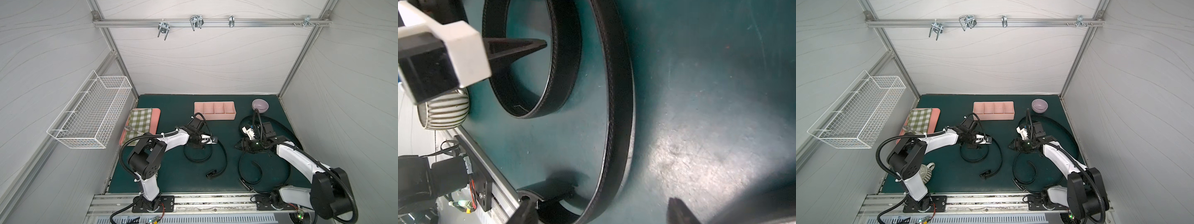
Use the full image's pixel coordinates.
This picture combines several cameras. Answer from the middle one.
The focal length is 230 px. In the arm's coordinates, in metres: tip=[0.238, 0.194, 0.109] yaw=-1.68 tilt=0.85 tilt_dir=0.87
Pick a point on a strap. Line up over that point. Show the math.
Strap: pixel (567, 42)
Spot straight below the gripper: (690, 155)
Error right in the picture ~ -0.113 m
Error up in the picture ~ 0.085 m
Picture right, in the arm's axes = (cos(yaw), sin(yaw)) = (cos(-1.68), sin(-1.68)) = (-0.109, -0.994)
Picture up, in the arm's axes = (-sin(yaw), cos(yaw)) = (0.994, -0.109)
Move = error right * picture right + error up * picture up = -0.113 * (-0.109, -0.994) + 0.085 * (0.994, -0.109) = (0.097, 0.103) m
Goal = tip + move = (0.238, 0.194) + (0.097, 0.103) = (0.335, 0.297) m
Distance to move = sqrt(0.097**2 + 0.103**2) = 0.141 m
Lined up to begin with (within 0.02 m)? 0.141 >= 0.02, so no
